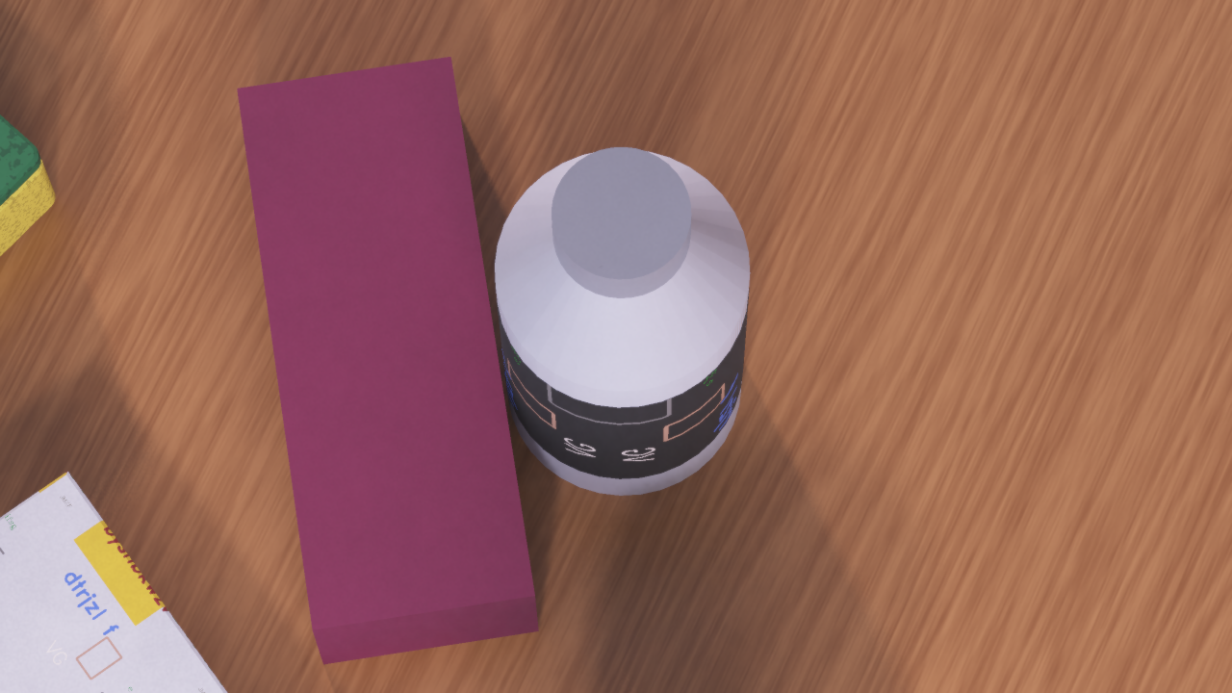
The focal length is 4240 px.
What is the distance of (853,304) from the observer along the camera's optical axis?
1.031 m

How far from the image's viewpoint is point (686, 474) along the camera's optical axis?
1.015 m

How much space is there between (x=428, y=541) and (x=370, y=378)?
42mm

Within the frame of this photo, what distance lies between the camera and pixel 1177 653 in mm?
1004

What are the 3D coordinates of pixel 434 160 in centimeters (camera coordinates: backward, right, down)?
(-100.6, -4.3, -4.4)

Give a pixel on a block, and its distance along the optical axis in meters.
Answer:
(386, 362), 0.991 meters

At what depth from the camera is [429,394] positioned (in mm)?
988

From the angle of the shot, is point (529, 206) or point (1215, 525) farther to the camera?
point (1215, 525)

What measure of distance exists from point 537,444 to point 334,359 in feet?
0.176

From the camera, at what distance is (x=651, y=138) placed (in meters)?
1.044

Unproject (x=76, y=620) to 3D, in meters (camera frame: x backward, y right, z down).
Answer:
(-0.969, -0.123, 0.063)

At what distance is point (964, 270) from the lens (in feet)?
3.390

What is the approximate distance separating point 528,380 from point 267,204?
0.285ft

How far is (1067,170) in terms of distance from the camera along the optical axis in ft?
3.415

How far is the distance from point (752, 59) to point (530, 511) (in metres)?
0.128

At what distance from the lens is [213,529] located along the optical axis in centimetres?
101.5

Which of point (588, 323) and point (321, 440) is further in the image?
point (321, 440)
